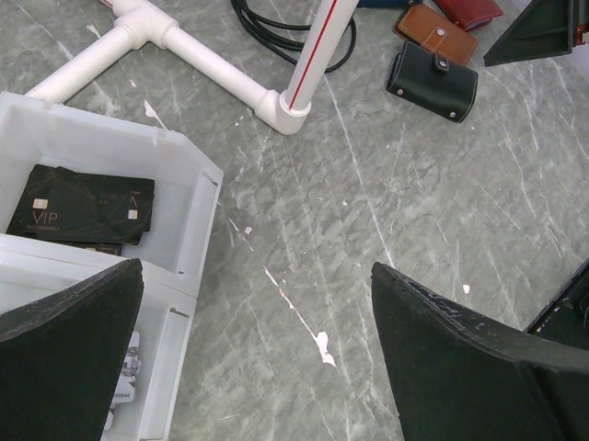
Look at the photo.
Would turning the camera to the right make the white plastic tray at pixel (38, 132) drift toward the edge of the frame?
yes

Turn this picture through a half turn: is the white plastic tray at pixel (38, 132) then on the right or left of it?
right

